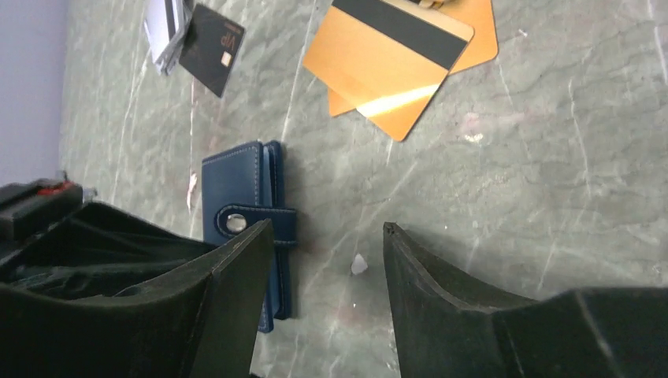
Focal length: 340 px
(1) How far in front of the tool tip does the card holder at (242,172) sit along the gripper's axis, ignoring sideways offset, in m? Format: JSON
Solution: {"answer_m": 0.052}
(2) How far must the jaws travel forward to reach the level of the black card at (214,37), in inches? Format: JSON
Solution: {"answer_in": 7.1}
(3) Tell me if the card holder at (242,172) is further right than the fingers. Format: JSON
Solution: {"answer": false}
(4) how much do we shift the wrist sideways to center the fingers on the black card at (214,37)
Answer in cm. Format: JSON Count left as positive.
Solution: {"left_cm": 9.4}
